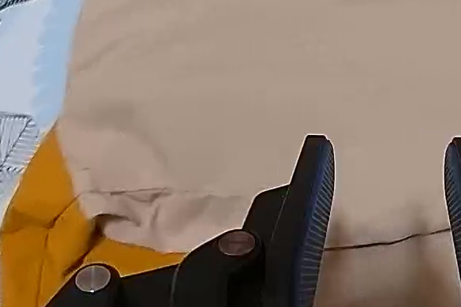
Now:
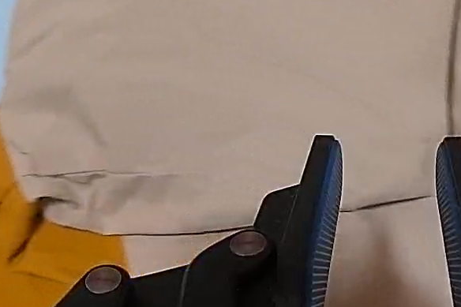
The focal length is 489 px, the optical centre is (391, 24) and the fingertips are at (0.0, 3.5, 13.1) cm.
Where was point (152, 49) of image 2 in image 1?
[220, 65]
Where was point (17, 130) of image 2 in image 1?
[78, 145]
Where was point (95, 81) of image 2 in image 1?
[159, 98]
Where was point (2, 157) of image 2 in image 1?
[61, 172]
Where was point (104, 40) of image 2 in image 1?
[170, 56]
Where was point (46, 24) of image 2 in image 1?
[108, 38]
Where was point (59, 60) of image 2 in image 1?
[122, 76]
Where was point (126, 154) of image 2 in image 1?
[191, 173]
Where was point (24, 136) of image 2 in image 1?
[85, 151]
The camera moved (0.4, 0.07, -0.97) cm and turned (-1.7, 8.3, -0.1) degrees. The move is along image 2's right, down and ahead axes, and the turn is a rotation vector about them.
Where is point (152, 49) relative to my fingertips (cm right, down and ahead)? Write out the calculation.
Match in image 1: (220, 65)
Lens distortion: too large to triangulate
Depth by eye ~ 23.2 cm
Right of the camera ~ -12.4 cm
Down from the camera ~ 1.3 cm
From the fingertips = (right, down, depth) - fingertips = (-12.4, 1.3, 23.2) - (0.0, 3.5, 13.1) = (-12.4, -2.2, 10.1) cm
If I closed now, would that point be between the fingertips? no
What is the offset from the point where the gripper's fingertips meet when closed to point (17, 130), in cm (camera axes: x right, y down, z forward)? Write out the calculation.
Match in image 1: (78, 145)
Lens distortion: too large to triangulate
Depth by eye ~ 18.0 cm
Right of the camera ~ -18.0 cm
Down from the camera ~ 5.1 cm
From the fingertips = (right, down, depth) - fingertips = (-18.0, 5.1, 18.0) - (0.0, 3.5, 13.1) = (-18.0, 1.6, 4.9) cm
If I closed now, would that point be between the fingertips? no
